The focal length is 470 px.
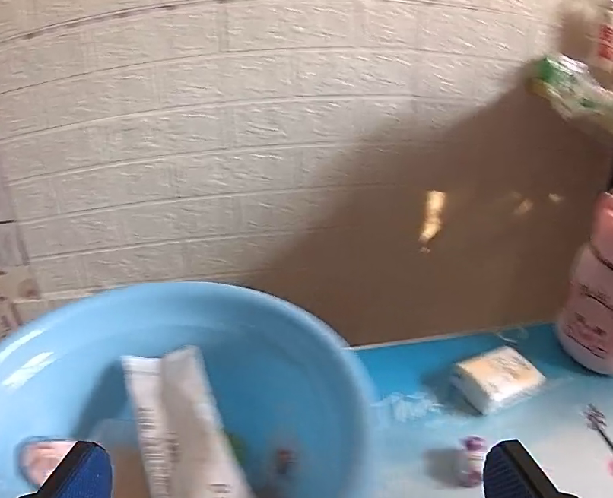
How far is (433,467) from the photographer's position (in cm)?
28.9

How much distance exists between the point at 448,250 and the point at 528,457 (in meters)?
0.79

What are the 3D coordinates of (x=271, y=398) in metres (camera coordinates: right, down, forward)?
(-0.022, 0.097, 0.292)

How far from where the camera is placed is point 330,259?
0.83 metres

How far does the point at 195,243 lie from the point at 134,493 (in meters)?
0.56

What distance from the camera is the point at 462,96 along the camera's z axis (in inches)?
27.92

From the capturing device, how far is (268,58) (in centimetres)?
65.1

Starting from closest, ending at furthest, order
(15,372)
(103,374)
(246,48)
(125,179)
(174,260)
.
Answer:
(15,372) < (103,374) < (246,48) < (125,179) < (174,260)

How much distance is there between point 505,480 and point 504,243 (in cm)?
84.0

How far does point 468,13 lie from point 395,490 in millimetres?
675

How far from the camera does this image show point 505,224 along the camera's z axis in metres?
0.84

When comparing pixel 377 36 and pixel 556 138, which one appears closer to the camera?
pixel 377 36

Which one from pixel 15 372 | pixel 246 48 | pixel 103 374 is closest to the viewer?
pixel 15 372

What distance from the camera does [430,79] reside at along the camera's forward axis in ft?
2.26

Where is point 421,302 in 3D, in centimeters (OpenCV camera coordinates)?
(22.8, 10.4, 90.4)

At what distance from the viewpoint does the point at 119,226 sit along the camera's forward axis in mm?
746

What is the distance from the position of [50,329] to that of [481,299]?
2.738 ft

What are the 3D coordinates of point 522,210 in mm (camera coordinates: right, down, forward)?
(408, -82, 825)

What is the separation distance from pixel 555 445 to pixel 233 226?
23.64 inches

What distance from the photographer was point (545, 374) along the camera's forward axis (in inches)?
14.61

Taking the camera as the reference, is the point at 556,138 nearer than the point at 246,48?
No

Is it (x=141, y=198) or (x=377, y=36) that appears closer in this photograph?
(x=377, y=36)

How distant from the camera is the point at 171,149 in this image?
27.49 inches
